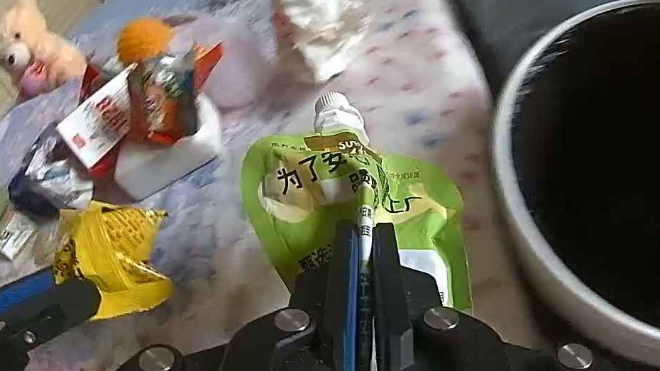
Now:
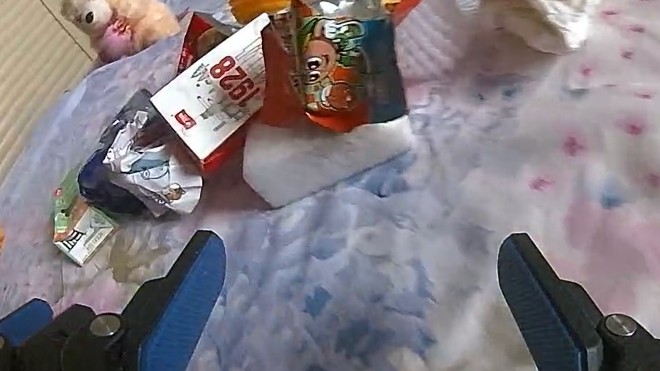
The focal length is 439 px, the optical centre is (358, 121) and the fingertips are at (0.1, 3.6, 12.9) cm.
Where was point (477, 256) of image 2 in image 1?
[246, 220]
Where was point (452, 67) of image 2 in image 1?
[254, 98]
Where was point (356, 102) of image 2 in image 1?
[178, 125]
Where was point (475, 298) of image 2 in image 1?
[239, 244]
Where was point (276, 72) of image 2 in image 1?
[134, 107]
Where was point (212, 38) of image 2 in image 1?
[100, 82]
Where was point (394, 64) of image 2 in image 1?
[198, 99]
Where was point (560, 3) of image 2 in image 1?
[322, 48]
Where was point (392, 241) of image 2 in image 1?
[201, 215]
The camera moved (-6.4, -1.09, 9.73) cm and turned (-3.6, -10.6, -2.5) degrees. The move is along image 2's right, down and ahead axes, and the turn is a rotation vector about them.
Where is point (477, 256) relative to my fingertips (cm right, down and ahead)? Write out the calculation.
In image 1: (246, 220)
Lens distortion: too large to triangulate
Estimated depth ≈ 15.0 cm
Right of the camera ≈ 4.4 cm
Down from the camera ≈ 4.9 cm
Offset = (right, down, depth) - fingertips = (4.4, 4.9, 15.0) - (0.1, 3.6, 12.9) = (4.3, 1.3, 2.1) cm
Would the fingertips close on that exact spot? no
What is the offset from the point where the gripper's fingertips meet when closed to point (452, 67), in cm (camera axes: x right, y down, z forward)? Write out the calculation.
In image 1: (254, 98)
Lens distortion: small
With the camera's turn undone = (254, 98) rotated by (3.6, 10.6, 2.5) degrees = (338, 68)
Disparity in x = 338 - 452 = -114 px
Pixels from centre = 338 - 358 = -20 px
Depth = (focal length × move right - pixels from centre × move ahead) / disparity = (439 × (-6.4) - (-20) × 9.73) / (-114) = (-2809.6 - (-194.6)) / (-114) = -2615 / (-114) = 22.9 cm
Right of the camera = (x - centre x) × depth / focal length = (452 - 358) × 22.9 / 439 = 4.9 cm
Down from the camera = (y - centre y) × depth / focal length = (67 - 121) × 22.9 / 439 = -2.8 cm
Offset = (right, down, depth) - fingertips = (4.9, -2.8, 22.9) - (0.1, 3.6, 12.9) = (4.8, -6.4, 10.0) cm
Would the fingertips close on that exact spot? no
